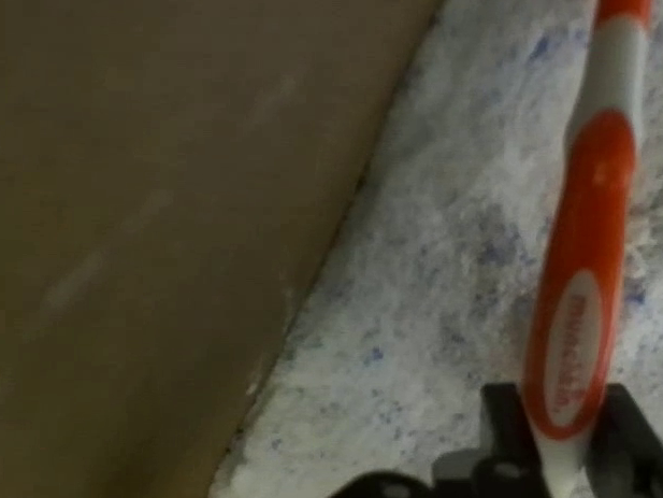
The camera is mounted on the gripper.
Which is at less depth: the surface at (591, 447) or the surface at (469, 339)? the surface at (591, 447)
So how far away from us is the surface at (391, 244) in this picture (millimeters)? approx. 179 mm
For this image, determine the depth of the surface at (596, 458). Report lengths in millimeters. approx. 117 mm
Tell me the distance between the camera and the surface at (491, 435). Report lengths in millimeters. approx. 133 mm
